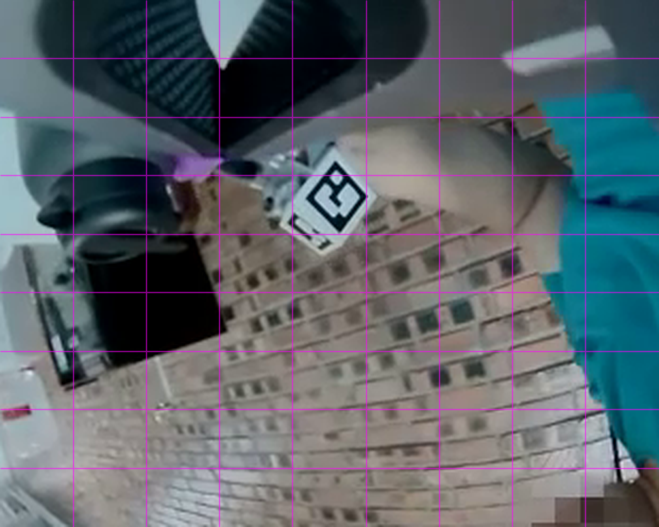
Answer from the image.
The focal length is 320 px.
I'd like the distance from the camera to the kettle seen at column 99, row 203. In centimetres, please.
That's 17.6 centimeters.

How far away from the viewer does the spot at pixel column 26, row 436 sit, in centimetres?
Somewhere near 86.6 centimeters.

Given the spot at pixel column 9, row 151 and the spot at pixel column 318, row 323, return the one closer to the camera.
The spot at pixel column 9, row 151 sits closer.

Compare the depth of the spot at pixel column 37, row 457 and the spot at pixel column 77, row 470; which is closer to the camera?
The closer one is the spot at pixel column 77, row 470.

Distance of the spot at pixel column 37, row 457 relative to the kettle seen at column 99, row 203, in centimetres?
Best guess: 380.6 centimeters.

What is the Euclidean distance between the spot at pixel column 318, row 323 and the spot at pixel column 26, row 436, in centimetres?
approx 141.9 centimeters

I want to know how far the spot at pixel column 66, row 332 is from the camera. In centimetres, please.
The depth is 61.1 centimeters.

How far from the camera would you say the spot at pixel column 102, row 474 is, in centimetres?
The depth is 131.9 centimeters.

